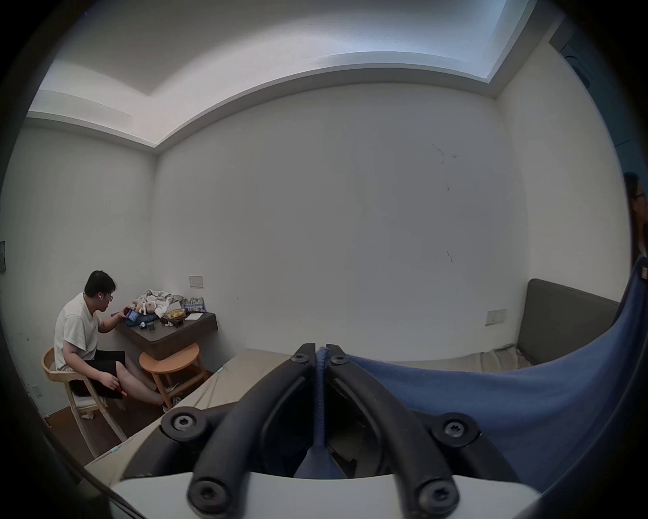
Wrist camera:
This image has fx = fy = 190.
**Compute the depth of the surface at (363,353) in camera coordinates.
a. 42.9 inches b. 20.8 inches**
a.

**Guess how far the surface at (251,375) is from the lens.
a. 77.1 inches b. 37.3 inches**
b.

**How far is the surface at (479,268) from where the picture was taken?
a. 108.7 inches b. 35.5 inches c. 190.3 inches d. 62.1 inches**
b.

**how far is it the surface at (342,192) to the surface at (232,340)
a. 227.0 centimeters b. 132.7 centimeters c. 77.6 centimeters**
b.

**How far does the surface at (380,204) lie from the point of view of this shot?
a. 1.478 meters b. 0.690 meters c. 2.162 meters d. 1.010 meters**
d.

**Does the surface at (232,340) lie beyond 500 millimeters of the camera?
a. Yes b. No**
a.

